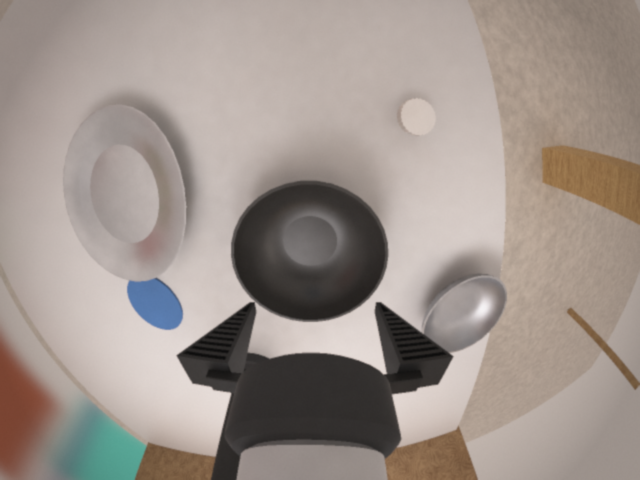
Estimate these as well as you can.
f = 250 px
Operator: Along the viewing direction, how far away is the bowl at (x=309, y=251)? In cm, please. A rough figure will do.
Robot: around 28 cm
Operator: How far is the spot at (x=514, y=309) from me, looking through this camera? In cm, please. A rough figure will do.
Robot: around 141 cm
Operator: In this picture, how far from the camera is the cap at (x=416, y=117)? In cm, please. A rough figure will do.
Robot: around 21 cm
